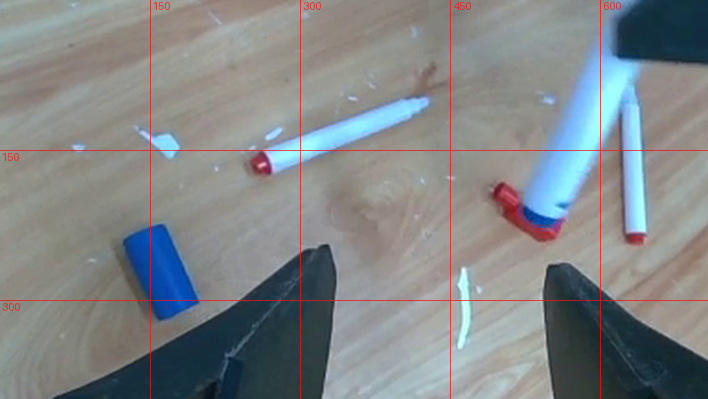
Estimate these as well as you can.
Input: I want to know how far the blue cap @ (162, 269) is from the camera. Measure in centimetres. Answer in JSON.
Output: {"result_cm": 24.2}
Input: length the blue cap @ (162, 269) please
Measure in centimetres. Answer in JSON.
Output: {"result_cm": 3.1}
